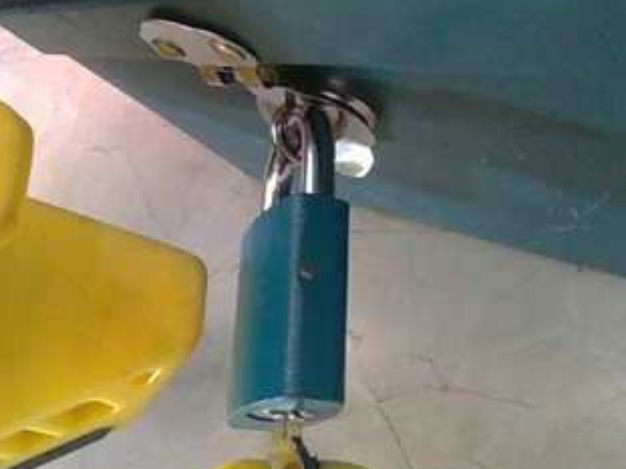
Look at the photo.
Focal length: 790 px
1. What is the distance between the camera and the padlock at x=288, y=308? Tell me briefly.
Estimated at 88 millimeters.
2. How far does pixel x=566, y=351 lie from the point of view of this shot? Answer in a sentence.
I'd estimate 124 millimeters.
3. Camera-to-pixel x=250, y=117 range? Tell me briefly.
Approximately 129 millimeters.
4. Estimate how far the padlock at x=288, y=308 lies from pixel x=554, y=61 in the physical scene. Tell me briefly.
Roughly 40 millimeters.
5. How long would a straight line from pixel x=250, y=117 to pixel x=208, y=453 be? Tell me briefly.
Looks like 79 millimeters.
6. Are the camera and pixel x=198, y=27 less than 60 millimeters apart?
no
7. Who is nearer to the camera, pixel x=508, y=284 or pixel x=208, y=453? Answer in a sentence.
It's pixel x=508, y=284.
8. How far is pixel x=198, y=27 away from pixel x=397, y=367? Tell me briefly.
Best guess: 76 millimeters.
